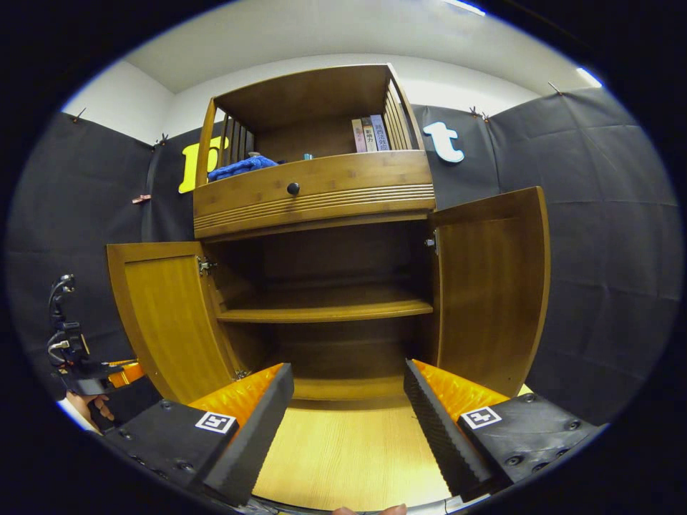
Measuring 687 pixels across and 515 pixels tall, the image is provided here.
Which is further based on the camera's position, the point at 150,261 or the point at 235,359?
the point at 235,359

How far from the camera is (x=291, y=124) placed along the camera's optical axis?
823 mm

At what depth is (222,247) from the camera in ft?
1.929

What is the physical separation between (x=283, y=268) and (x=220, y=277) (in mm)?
337

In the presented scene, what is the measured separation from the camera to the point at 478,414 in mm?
59

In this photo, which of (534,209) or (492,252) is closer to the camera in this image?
(534,209)

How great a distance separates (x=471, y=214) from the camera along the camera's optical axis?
299 millimetres

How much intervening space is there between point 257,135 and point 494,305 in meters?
1.083

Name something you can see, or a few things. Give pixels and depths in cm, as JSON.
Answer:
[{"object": "blue cloth", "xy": [237, 168], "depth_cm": 50.3}, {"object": "wooden shoe cabinet", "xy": [313, 193], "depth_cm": 45.4}]

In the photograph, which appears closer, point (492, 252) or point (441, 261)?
point (492, 252)

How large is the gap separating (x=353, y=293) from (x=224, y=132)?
0.754 metres

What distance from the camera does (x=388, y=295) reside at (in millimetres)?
637

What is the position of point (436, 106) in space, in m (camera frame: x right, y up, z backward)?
(0.557, 1.030, -1.009)

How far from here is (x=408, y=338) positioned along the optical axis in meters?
0.865

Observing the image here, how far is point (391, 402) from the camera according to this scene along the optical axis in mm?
577

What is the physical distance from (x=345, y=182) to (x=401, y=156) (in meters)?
0.140

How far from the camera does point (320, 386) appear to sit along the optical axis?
23.02 inches

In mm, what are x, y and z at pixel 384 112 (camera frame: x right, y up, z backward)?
(167, 673, -752)
